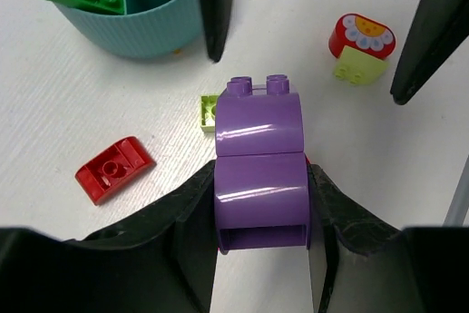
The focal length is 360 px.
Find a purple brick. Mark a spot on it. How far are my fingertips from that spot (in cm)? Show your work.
Where the fingertips would meet: pixel (265, 171), depth ≈ 14.9 cm
Purple brick: pixel (259, 121), depth ≈ 13.1 cm
Ahead = object depth − fingertip depth = 13.1 − 14.9 = -1.8 cm
Right of the fingertips ≈ -0.1 cm
Down from the fingertips ≈ -2.0 cm
Total distance = √(ahead² + right² + down²) = √((-1.8)² + (-0.1)² + (-2.0)²) = 2.7 cm
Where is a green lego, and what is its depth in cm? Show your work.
Location: (207, 100)
Edge pixels: (209, 95), (209, 132)
Apparent span = 132 − 95 = 37 px
Physical span ≈ 3.4 cm
Depth = focal length × physical span / apparent span = 360 × 3.4 / 37 = 33.1 cm
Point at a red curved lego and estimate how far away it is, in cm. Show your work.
Location: (356, 32)
Edge pixels: (331, 35), (395, 37)
Apparent span = √((395 − 331)² + (37 − 35)²) = 64 px
Physical span ≈ 6.4 cm
Depth = focal length × physical span / apparent span = 360 × 6.4 / 64 = 36.0 cm
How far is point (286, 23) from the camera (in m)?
0.386
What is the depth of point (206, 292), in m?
0.108
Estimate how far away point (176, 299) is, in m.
0.078
